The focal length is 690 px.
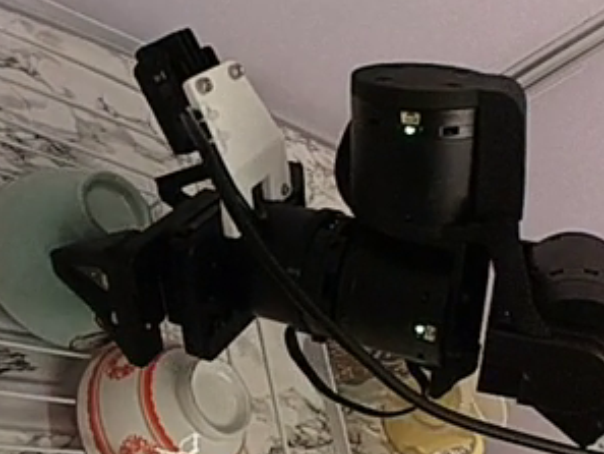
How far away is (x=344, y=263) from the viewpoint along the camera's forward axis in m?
0.292

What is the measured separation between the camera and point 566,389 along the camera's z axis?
0.250 metres

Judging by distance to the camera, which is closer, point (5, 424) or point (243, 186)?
point (243, 186)

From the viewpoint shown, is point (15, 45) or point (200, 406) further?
point (15, 45)

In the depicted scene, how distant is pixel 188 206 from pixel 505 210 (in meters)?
0.146

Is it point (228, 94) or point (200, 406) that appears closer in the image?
point (228, 94)

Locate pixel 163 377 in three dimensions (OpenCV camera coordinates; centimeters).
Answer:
(-7.5, 8.1, 36.0)

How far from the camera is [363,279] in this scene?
0.944ft

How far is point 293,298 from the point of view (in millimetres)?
300

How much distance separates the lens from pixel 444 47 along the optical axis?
0.788m

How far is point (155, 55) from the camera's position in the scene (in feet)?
0.969

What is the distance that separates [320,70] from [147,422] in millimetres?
517

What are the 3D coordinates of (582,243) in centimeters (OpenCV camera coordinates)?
(12.6, 0.4, 29.2)

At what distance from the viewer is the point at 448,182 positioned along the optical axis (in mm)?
254

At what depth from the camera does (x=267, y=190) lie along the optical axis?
0.323m

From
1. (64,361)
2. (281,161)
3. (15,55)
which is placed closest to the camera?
(281,161)

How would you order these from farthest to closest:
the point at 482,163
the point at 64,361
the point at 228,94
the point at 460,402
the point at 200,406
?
the point at 460,402 > the point at 64,361 > the point at 200,406 > the point at 228,94 > the point at 482,163

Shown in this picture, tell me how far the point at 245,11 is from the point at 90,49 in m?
0.158

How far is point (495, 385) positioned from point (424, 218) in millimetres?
72

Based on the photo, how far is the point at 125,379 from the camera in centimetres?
35.6

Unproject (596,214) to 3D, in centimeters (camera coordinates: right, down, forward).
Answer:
(35.5, -2.3, 78.0)

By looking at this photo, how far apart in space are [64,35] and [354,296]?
41.4 centimetres

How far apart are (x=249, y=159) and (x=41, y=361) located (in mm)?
187
